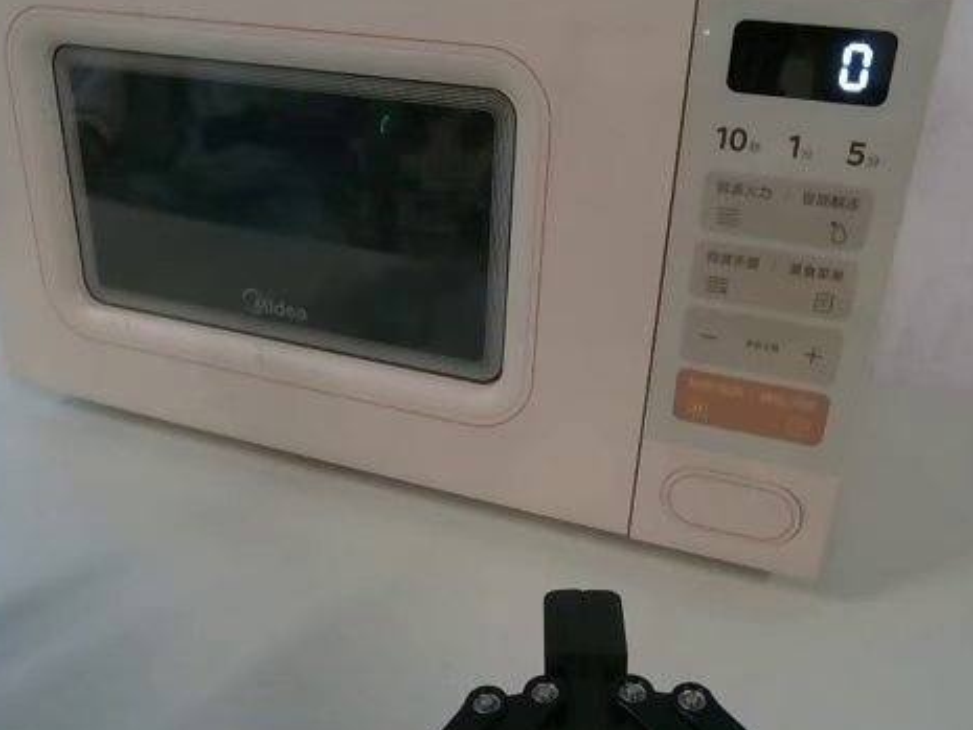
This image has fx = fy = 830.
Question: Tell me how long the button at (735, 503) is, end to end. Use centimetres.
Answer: 5.7

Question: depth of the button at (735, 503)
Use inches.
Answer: 13.2

